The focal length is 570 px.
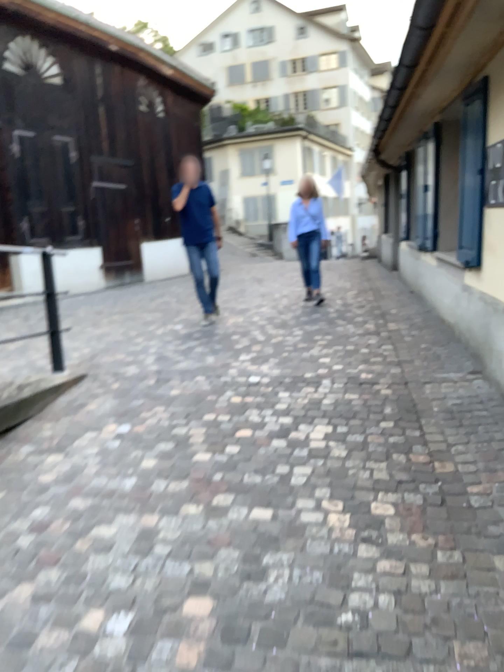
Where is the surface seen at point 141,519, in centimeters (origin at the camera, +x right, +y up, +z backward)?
(-47, -83, -245)

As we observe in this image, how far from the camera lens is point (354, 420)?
10.9 feet

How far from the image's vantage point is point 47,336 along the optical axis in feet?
14.6

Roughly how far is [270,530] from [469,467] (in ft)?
3.43

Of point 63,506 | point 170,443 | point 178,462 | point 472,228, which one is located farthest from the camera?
point 472,228

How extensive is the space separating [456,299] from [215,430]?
97.7 inches

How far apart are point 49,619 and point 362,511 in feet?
4.16

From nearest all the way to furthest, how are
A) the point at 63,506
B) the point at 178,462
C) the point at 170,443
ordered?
the point at 63,506 < the point at 178,462 < the point at 170,443

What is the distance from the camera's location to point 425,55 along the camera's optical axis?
3.73 metres

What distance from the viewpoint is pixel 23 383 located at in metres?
4.20

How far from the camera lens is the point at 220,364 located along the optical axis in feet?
15.0

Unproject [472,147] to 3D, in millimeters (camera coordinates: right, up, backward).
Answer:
(1585, 1299, -4043)

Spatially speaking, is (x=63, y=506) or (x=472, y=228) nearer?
(x=63, y=506)

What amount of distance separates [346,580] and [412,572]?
238 millimetres

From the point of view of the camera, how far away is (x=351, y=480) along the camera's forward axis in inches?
105

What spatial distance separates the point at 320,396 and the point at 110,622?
217cm

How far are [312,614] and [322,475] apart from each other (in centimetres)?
92

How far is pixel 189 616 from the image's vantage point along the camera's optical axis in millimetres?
1874

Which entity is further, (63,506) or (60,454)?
(60,454)

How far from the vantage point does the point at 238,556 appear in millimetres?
2166

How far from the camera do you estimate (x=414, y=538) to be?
86.7 inches

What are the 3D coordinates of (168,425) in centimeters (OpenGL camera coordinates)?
(-50, -59, -343)
